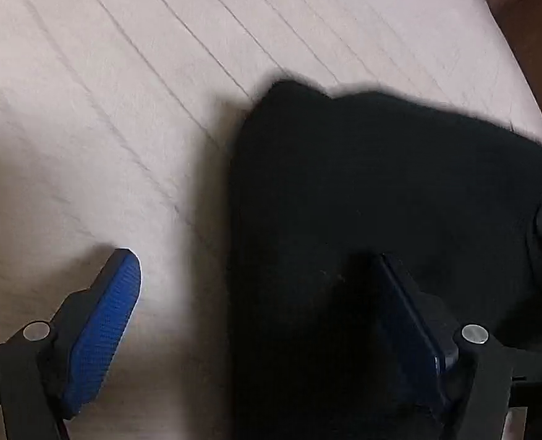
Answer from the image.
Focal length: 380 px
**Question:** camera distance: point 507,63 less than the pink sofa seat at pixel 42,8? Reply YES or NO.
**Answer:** NO.

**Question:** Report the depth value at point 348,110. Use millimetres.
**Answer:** About 154 millimetres.

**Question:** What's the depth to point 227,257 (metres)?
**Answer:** About 0.142 metres.

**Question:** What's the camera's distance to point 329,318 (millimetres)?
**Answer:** About 122 millimetres.

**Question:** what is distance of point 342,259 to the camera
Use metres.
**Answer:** About 0.130 metres.

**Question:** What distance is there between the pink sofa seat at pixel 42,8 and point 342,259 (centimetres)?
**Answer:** About 17.0 centimetres.

